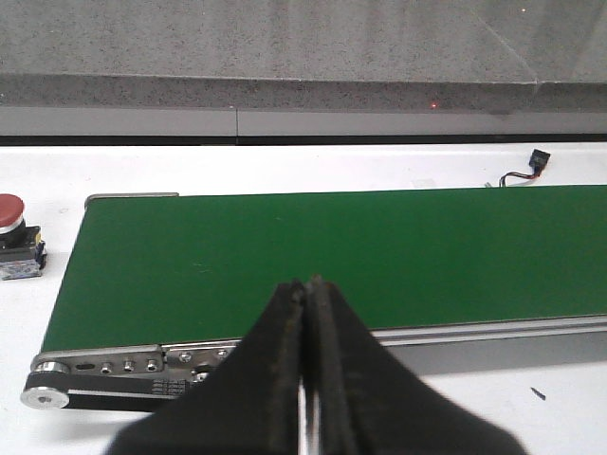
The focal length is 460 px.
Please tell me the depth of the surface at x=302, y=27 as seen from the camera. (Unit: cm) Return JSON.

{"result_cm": 65.9}

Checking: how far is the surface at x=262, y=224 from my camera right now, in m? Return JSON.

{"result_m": 0.400}

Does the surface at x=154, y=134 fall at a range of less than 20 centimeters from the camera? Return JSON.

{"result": false}

